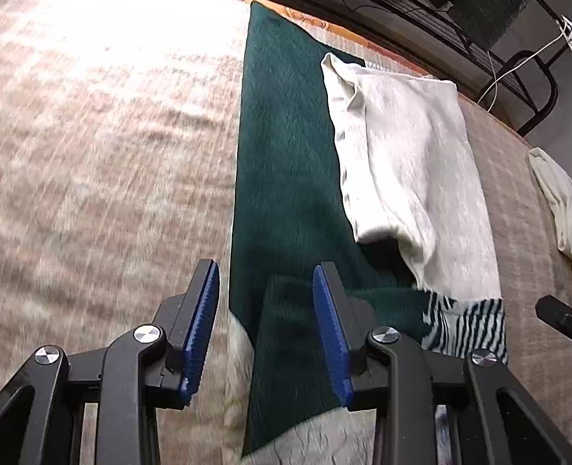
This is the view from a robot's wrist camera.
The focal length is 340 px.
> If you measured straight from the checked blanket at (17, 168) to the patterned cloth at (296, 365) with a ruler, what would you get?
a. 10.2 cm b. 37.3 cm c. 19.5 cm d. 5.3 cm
c
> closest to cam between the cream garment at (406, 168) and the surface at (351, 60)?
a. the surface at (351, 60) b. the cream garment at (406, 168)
b
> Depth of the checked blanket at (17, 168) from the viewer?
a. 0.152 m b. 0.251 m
a
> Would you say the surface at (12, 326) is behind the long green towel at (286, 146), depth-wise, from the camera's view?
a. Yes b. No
b
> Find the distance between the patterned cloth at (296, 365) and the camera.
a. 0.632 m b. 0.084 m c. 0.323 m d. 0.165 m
d
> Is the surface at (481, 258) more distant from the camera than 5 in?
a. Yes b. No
a
